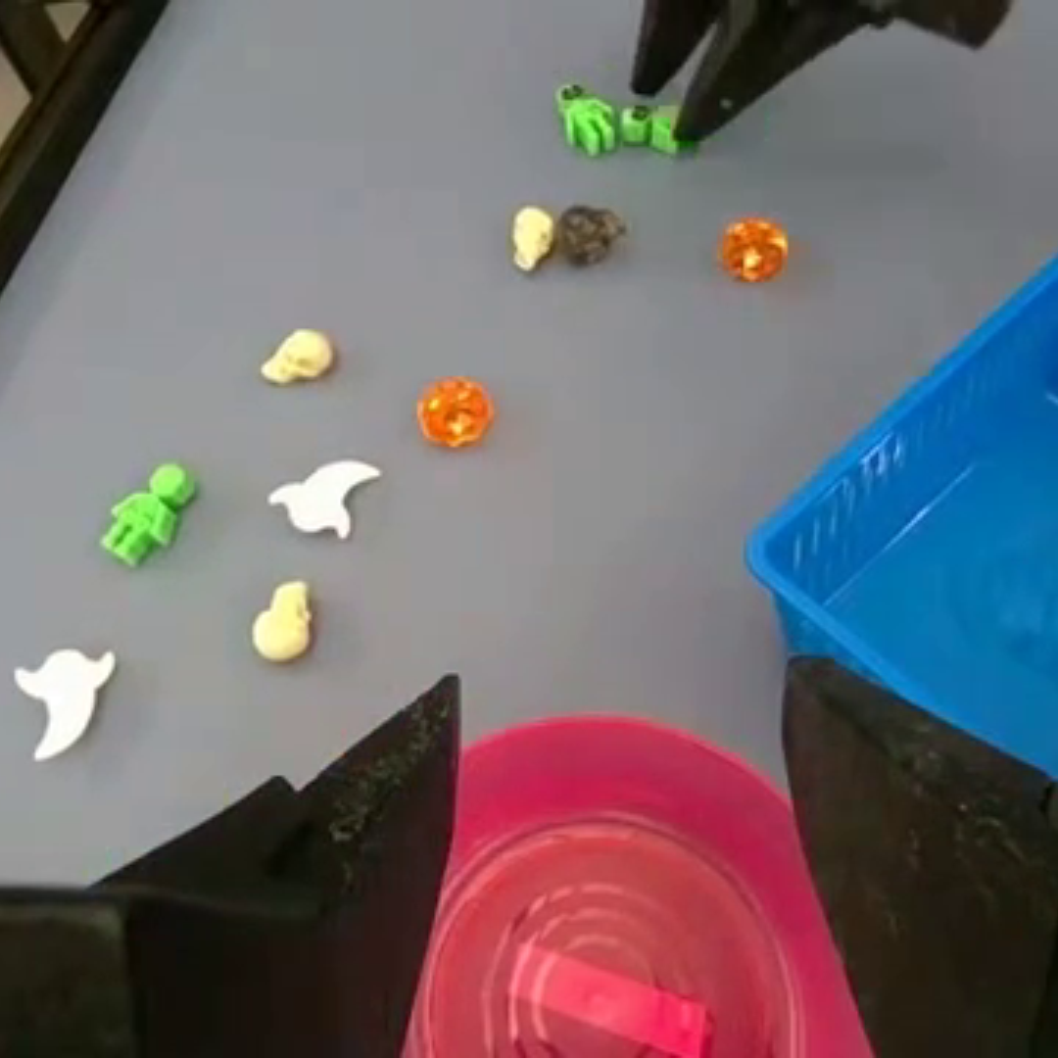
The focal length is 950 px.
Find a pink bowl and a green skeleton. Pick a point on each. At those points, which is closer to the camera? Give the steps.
Pink bowl: at (633, 941), depth ≈ 23.6 cm
Green skeleton: at (142, 530), depth ≈ 30.2 cm
Depths: 23.6 < 30.2
Answer: pink bowl
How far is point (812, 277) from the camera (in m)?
0.335
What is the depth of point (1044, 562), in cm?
27.3
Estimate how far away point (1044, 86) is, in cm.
36.8
